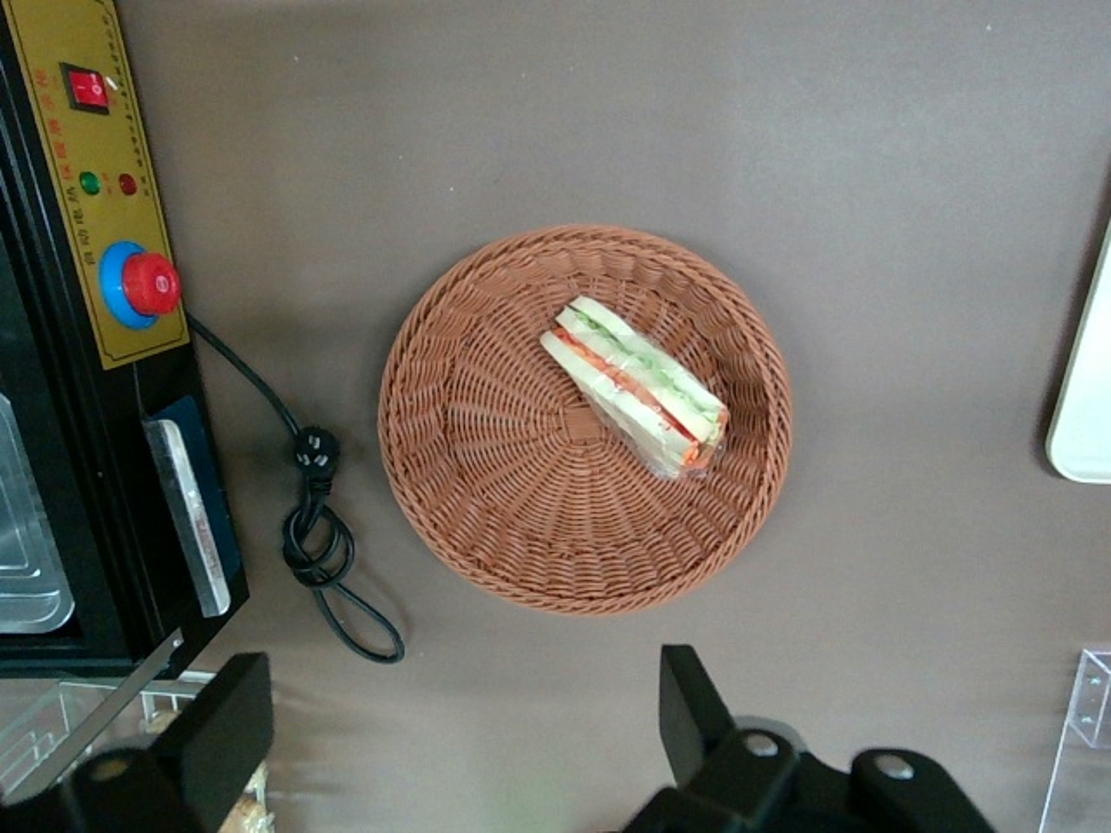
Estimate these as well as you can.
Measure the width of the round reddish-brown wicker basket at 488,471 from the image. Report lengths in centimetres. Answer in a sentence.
The physical width of the round reddish-brown wicker basket at 488,471 comes out to 29.1 centimetres.
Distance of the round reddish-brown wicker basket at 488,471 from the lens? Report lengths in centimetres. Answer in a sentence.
The depth of the round reddish-brown wicker basket at 488,471 is 53.5 centimetres.
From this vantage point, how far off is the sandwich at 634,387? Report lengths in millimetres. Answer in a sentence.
The depth of the sandwich at 634,387 is 425 millimetres.
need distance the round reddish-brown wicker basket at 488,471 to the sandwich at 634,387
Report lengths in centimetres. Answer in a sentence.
From the round reddish-brown wicker basket at 488,471 to the sandwich at 634,387 it is 16.3 centimetres.
